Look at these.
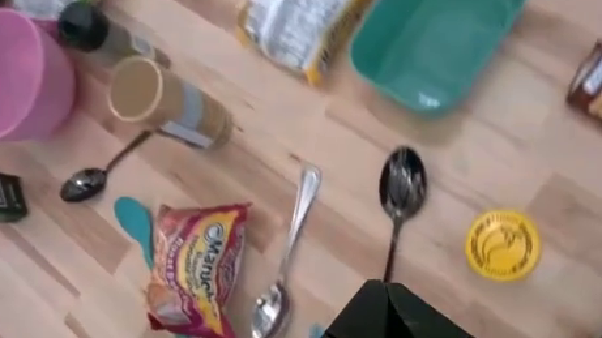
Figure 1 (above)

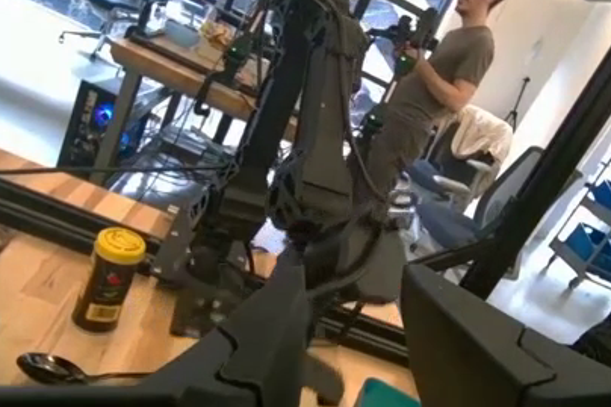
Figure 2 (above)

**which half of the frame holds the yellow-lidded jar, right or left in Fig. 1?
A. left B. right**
B.

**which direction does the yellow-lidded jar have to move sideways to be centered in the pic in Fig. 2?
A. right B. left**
A.

